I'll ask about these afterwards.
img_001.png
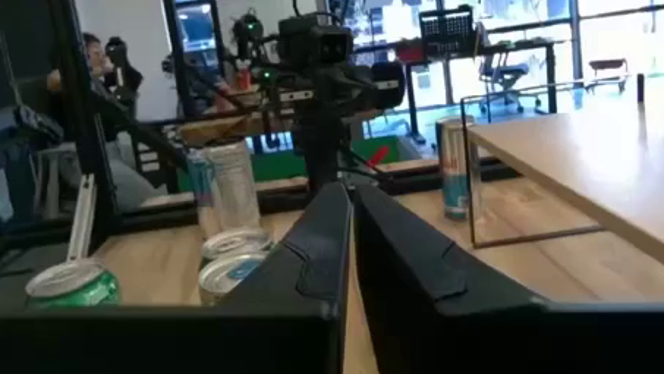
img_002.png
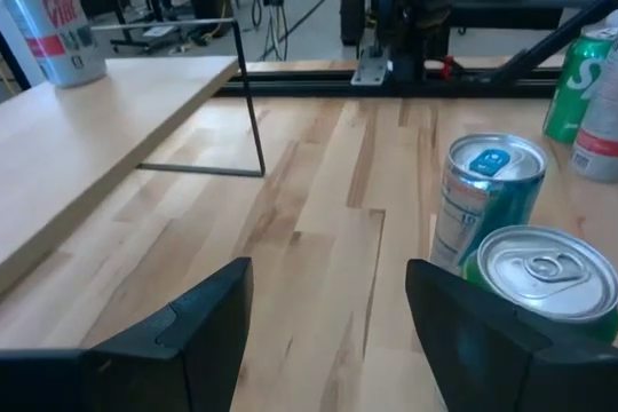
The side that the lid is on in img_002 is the right.
